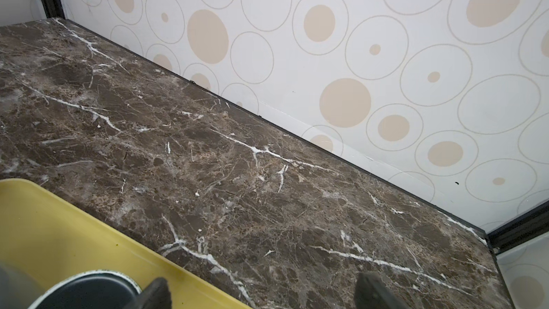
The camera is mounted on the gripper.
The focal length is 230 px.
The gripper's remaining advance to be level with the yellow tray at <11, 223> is 6 in.
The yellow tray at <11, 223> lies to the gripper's left.
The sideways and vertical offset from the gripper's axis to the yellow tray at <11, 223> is 11 in left and 4 in down.
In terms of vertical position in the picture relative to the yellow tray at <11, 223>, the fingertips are further down.
